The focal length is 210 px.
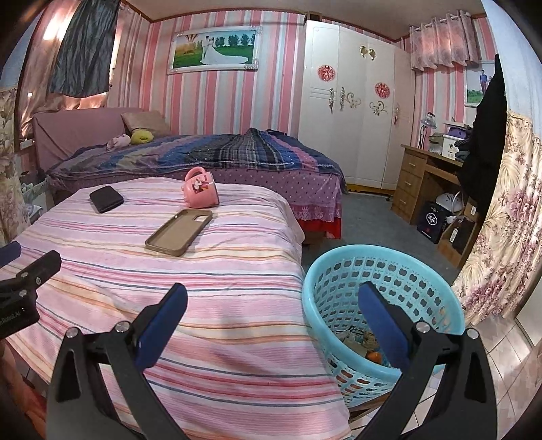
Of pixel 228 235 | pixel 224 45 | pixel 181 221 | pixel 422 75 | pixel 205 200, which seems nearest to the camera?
pixel 228 235

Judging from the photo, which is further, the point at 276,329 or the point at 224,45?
the point at 224,45

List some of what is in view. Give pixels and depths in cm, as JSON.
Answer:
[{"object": "striped pink table", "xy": [220, 305], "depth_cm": 21.7}, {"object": "light blue plastic basket", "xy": [383, 271], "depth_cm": 33.8}]

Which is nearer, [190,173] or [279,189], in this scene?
[190,173]

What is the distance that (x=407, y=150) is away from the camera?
1721mm

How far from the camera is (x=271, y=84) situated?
243.3 centimetres

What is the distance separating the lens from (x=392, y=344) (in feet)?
0.216

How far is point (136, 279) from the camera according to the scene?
0.235 m

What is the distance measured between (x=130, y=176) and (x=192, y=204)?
0.806 m

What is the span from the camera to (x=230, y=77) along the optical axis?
7.689 ft

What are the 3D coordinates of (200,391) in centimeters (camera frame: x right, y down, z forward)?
(-6.0, 14.4, 12.6)

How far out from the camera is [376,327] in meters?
0.082

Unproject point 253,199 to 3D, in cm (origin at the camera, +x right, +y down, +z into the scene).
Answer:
(-4.2, -5.4, 48.8)

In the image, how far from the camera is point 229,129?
2.690m

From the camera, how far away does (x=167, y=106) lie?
95.98 inches

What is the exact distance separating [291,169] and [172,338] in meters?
0.917

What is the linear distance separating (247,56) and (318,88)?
46.56 inches

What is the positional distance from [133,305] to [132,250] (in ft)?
0.404
